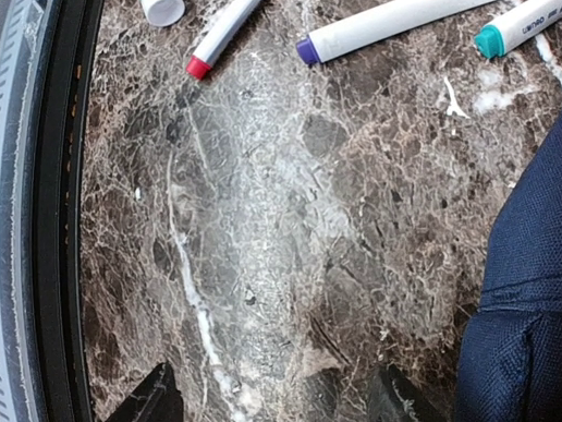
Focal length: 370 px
Input: For this image, determine the depth of the point at (509, 234).
Output: 0.096 meters
Input: How far back from the lens is the point at (118, 21)?
Output: 0.178 meters
Input: So how far away from us is the point at (328, 219) in this picture?
Output: 0.135 meters
Input: Find the real distance, not the image one, between the point at (486, 9) and the point at (210, 9).
Output: 0.123 meters
Input: distance camera the point at (486, 9)
Output: 0.118 meters
Input: Is the distance from the camera to the point at (439, 24) greater than the distance to the point at (536, 184)? Reply YES or NO.
Output: YES
Input: How far off is the point at (328, 219) from the point at (509, 234)?
Output: 0.064 meters
